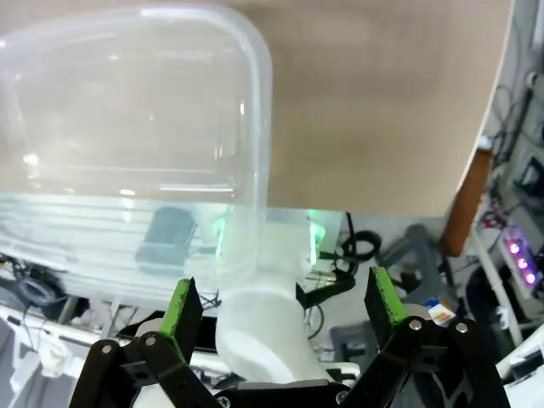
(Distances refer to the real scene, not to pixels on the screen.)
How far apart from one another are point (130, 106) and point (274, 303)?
25.9 cm

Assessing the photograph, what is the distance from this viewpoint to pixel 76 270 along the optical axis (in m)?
0.67

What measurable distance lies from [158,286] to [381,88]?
63.9 cm

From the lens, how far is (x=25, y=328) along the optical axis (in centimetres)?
71.3

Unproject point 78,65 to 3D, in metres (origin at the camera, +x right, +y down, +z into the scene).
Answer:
(-0.176, -0.131, 0.220)

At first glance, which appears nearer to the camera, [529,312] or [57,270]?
[57,270]

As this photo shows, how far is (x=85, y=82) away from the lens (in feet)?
0.76

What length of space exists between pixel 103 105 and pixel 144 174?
83 millimetres

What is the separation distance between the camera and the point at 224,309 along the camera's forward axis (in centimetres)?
35.5

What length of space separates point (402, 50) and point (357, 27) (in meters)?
0.04

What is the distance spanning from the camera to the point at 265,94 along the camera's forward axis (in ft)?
0.79

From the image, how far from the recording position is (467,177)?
4.104 feet

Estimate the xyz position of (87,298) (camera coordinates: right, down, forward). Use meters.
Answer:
(-0.538, 0.258, 0.761)

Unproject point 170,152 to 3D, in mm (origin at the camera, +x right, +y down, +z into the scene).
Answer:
(-97, -55, 280)

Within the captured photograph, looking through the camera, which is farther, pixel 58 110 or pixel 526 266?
pixel 526 266

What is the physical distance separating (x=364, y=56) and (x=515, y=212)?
1.34m

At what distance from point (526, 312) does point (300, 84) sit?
179.9 cm

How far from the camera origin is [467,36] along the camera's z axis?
189 mm

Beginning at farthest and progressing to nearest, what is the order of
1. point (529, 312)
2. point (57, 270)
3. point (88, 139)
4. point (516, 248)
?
1. point (516, 248)
2. point (529, 312)
3. point (57, 270)
4. point (88, 139)

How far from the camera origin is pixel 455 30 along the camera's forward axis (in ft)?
0.62

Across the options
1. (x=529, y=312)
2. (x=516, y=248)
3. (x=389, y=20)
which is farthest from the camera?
(x=516, y=248)

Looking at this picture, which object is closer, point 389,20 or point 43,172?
point 389,20

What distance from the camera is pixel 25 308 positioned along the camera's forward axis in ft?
2.33
